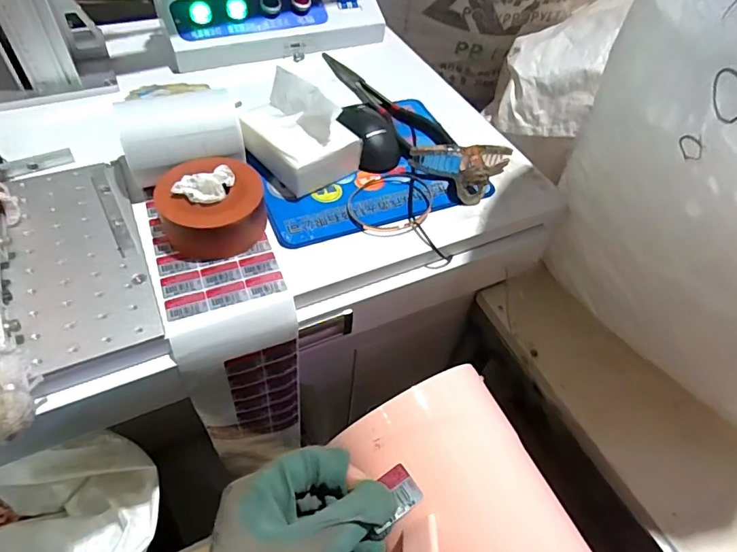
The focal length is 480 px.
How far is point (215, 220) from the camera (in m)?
0.428
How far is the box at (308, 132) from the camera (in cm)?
51.5
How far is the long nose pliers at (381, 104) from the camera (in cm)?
63.4
